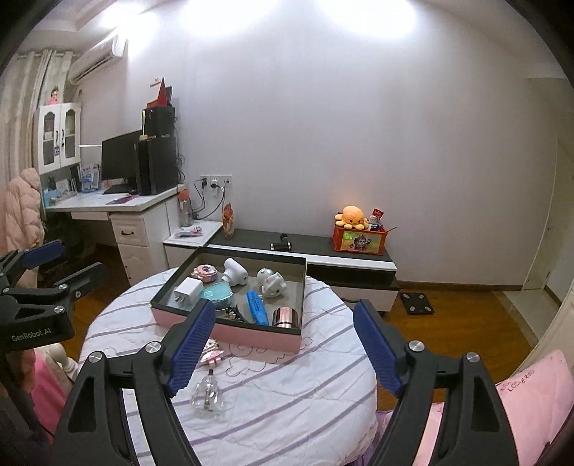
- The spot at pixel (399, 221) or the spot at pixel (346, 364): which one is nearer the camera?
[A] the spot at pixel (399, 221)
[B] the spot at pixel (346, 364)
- [B]
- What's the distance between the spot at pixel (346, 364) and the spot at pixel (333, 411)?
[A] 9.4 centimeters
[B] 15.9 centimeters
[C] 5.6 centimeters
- [A]
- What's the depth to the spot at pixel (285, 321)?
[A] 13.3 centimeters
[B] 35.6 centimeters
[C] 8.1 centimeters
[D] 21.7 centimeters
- [B]
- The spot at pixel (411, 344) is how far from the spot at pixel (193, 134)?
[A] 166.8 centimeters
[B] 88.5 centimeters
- [A]
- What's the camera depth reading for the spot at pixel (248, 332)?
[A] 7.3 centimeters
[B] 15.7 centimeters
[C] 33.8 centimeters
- [C]
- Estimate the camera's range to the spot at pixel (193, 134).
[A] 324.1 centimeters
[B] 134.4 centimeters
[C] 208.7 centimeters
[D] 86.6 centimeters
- [B]
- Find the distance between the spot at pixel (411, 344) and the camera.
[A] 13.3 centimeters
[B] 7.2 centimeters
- [B]
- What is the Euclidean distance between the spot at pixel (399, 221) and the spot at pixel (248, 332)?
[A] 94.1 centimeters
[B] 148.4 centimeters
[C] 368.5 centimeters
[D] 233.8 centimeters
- [B]
